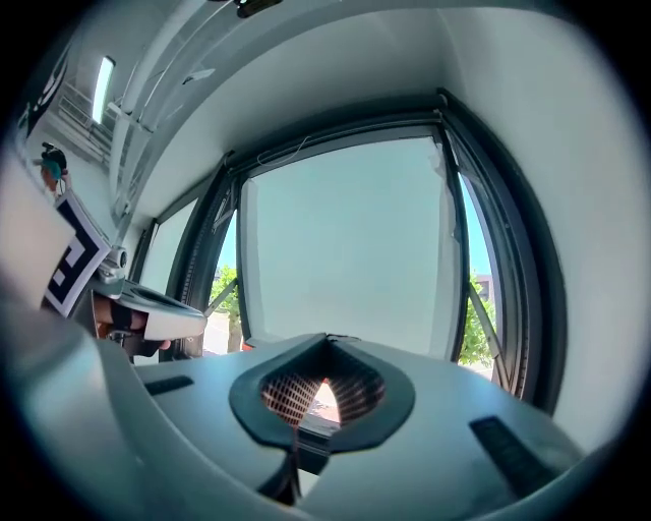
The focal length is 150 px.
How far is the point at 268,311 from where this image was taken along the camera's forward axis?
0.587m

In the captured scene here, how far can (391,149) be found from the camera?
418 mm

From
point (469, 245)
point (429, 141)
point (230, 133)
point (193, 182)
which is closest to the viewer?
point (469, 245)

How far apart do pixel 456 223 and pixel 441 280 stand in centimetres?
16.0

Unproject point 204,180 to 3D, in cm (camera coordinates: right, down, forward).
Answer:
(-72.3, -45.5, 72.2)

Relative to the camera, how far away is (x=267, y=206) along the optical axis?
58.7cm

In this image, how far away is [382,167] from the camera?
0.431m

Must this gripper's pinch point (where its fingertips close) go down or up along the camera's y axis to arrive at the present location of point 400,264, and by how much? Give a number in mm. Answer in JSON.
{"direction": "up", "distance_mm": 32}

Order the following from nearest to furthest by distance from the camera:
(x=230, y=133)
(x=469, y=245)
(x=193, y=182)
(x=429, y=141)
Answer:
(x=469, y=245)
(x=429, y=141)
(x=230, y=133)
(x=193, y=182)

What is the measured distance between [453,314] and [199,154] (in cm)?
123.9

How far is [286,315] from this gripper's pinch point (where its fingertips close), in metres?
0.502

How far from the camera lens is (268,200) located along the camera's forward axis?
0.586 m

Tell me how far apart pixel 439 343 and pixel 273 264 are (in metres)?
0.630

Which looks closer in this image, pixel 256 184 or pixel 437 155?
pixel 437 155

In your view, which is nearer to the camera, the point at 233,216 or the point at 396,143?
the point at 396,143

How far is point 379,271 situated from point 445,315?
9.30 inches

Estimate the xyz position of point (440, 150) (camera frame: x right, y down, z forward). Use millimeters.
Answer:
(331, -308, 329)

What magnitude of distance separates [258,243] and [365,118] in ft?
1.888

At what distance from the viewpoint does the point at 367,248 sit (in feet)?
1.480

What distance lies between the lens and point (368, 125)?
34.7 centimetres

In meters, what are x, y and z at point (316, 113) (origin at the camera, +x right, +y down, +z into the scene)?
(-0.034, -0.517, 0.435)

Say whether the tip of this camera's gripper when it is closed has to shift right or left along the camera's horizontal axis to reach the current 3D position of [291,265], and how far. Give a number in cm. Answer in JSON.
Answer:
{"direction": "left", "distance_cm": 11.8}

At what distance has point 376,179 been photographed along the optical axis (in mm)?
439

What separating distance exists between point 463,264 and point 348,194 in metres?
0.389

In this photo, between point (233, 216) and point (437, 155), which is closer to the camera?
point (437, 155)

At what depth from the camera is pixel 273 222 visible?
0.575 meters

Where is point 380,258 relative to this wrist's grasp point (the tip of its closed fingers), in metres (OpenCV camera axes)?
(0.167, -0.047, 0.330)
